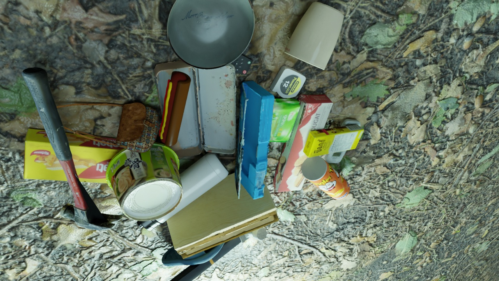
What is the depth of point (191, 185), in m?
0.777
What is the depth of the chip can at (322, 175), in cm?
92.7
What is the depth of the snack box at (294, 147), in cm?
86.9
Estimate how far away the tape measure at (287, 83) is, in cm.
75.7
